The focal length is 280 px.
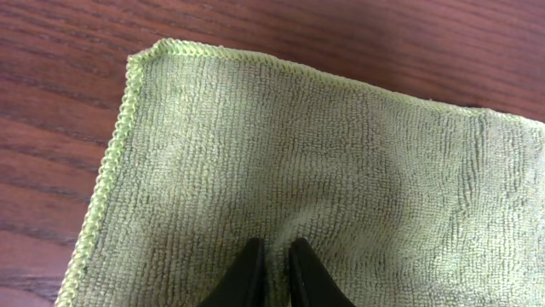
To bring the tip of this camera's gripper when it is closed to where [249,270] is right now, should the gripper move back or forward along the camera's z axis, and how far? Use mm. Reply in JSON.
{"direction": "back", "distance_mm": 25}

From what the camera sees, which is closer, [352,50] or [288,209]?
[288,209]

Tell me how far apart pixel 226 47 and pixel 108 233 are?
7.9 cm

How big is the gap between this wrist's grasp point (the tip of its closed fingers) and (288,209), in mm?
16

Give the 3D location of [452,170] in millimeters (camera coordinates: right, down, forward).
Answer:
(75, 7, 116)

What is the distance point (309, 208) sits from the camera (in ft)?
0.327

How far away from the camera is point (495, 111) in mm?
126

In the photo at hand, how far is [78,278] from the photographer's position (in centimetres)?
8.4

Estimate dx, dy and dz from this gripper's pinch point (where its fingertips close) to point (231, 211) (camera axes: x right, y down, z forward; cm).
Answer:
(-1.4, -1.4, 0.0)

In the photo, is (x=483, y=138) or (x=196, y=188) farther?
(x=483, y=138)

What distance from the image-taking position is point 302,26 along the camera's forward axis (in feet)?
0.394

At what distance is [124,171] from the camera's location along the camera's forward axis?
92 mm

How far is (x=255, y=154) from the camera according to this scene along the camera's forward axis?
3.96 inches

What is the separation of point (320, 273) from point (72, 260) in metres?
0.076

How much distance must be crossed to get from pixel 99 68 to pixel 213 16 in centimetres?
4.8

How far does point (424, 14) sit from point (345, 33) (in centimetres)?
4.7

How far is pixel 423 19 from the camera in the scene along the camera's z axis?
0.136m

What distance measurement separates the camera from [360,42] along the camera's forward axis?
0.410 ft

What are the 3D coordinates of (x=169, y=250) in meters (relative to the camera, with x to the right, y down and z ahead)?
(-0.034, 0.031, 0.090)

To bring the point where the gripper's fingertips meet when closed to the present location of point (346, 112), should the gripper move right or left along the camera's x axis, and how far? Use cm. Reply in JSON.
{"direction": "right", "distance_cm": 3.0}

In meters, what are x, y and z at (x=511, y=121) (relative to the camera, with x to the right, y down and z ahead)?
(0.109, -0.015, 0.126)

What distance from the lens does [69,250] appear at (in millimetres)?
87

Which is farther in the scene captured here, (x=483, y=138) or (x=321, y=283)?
(x=483, y=138)

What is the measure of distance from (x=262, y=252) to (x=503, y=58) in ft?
0.514

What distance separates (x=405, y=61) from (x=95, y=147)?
0.133 m

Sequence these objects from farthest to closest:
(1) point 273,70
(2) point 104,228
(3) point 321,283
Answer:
1. (1) point 273,70
2. (2) point 104,228
3. (3) point 321,283

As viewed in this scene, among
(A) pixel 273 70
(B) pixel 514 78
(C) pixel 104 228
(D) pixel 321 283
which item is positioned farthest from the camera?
(B) pixel 514 78
